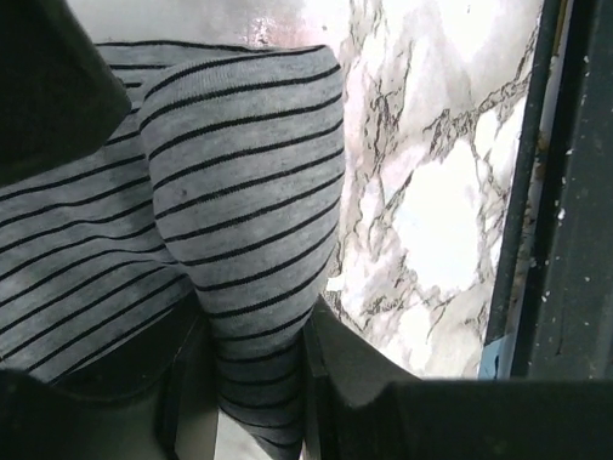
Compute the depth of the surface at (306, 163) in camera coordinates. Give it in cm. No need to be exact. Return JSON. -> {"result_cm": 10}
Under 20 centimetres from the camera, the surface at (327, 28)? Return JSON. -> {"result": true}
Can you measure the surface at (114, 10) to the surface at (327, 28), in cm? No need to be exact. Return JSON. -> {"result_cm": 6}
